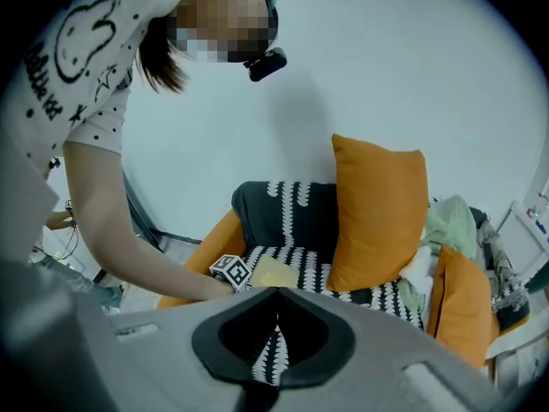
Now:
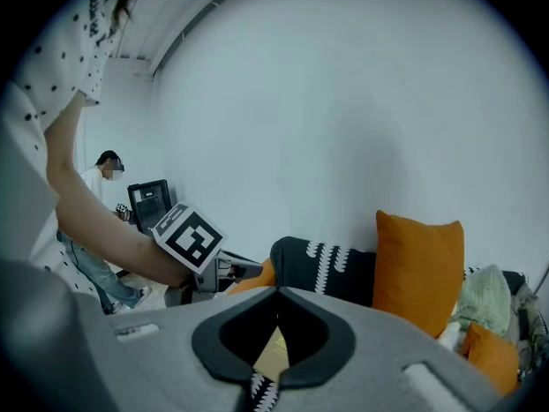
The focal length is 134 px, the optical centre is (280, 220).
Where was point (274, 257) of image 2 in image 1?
[237, 205]
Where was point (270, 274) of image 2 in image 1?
[236, 224]
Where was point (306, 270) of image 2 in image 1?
[270, 210]
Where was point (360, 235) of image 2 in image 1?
[318, 164]
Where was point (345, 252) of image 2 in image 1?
[306, 186]
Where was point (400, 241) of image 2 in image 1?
[358, 161]
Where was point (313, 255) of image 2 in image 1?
[275, 194]
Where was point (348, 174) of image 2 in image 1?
[300, 104]
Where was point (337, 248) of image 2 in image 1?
[298, 183]
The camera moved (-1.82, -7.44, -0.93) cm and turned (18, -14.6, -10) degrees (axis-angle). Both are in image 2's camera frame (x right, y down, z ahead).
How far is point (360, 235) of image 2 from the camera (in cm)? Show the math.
Same point in image 1: (318, 164)
Lens distortion: too large to triangulate
Estimated depth ≈ 48.1 cm
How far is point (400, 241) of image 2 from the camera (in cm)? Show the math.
Same point in image 1: (358, 161)
Lens distortion: too large to triangulate
Estimated depth ≈ 28.1 cm
